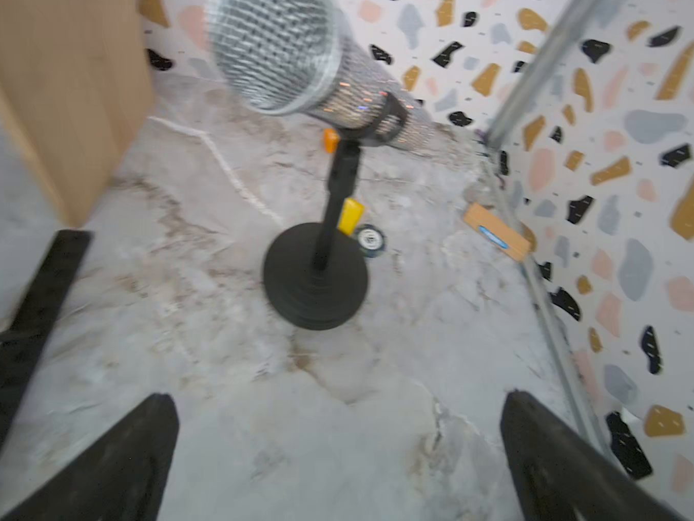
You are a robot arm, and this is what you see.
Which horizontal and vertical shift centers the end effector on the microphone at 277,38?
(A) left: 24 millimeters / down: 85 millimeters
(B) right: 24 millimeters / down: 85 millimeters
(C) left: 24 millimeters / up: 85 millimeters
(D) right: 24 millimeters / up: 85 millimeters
(C)
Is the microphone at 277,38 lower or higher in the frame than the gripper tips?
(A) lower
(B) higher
(B)
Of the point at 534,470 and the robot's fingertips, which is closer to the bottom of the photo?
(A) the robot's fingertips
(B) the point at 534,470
(B)
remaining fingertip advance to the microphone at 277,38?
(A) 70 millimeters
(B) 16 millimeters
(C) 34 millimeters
(A)
